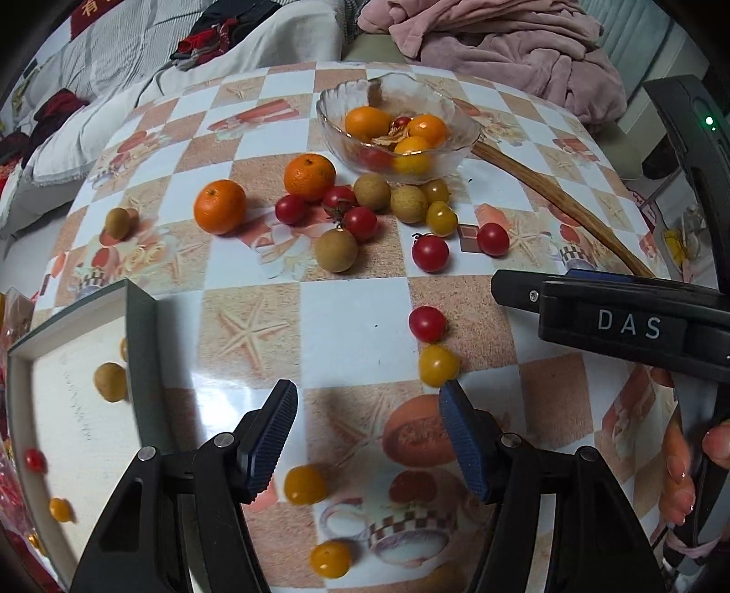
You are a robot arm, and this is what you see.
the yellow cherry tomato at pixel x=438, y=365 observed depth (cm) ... 14
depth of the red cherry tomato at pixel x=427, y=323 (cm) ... 15
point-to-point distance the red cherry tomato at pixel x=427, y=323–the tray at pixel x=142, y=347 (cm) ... 17
